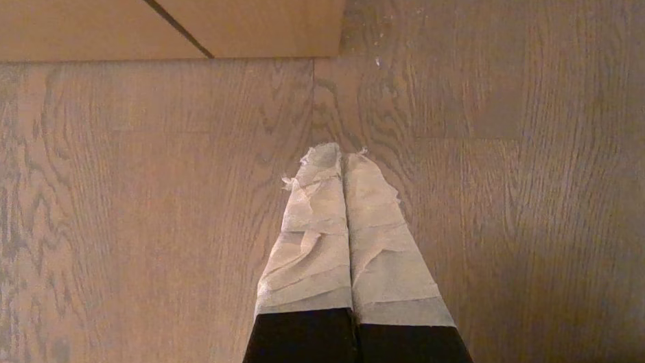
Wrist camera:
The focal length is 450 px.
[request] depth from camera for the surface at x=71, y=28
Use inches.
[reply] Around 16.5in.
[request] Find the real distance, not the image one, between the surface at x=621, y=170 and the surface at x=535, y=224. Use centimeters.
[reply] Around 12.9cm.
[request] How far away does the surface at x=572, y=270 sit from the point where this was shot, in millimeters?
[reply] Around 601mm.
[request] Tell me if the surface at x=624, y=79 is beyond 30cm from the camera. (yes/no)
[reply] Yes.
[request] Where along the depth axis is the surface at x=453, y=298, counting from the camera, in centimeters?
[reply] Around 60.0cm.
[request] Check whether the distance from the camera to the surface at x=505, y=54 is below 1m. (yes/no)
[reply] Yes.
